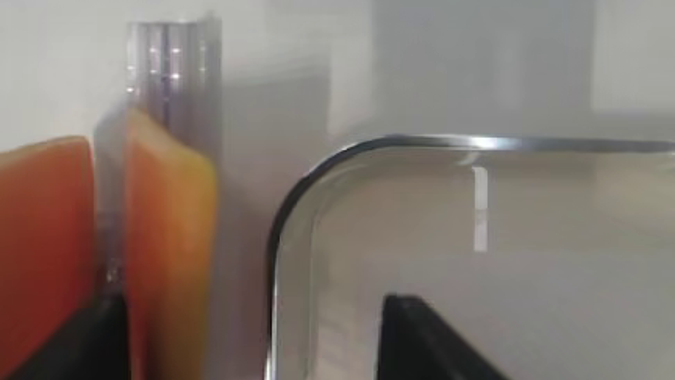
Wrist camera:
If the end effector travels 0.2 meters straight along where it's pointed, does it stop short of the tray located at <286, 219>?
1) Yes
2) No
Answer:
2
